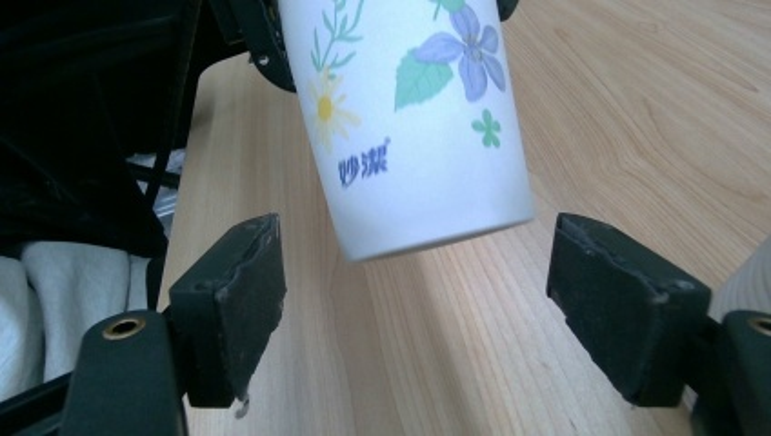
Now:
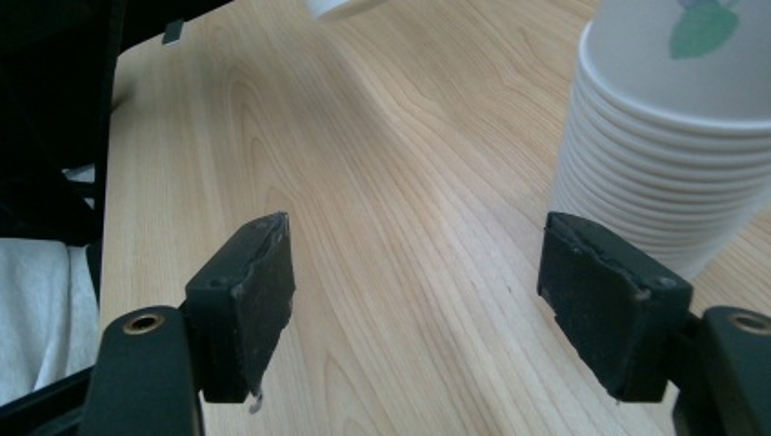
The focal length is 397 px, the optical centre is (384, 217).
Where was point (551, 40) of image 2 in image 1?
[683, 120]
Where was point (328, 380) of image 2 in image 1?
out of view
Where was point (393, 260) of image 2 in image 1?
[474, 368]
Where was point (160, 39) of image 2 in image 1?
[247, 57]
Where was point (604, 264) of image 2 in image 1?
on the gripper
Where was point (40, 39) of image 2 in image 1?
[140, 54]
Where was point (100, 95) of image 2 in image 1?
[184, 110]
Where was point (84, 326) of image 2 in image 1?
hidden
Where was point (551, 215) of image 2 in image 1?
on the gripper
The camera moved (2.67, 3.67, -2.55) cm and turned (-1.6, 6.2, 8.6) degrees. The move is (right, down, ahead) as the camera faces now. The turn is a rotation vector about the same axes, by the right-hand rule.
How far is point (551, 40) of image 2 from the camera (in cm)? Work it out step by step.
In image 1: (683, 120)
Lens distortion: small
With the camera's turn undone = (683, 120) rotated by (1.6, -6.2, -8.6) degrees = (606, 77)
Parallax in x = 606 − 551 = 55 px
Pixels from centre = 606 − 384 = 222 px
Depth = (focal length × move right − pixels from centre × move ahead) / parallax = (397 × 2.67 − 222 × (-2.55)) / 55 = (1059.99 − (-566.1)) / 55 = 1626.09 / 55 = 29.6 cm
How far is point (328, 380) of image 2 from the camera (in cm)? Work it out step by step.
In image 1: out of view, so can't triangulate
Depth ≈ 18.7 cm
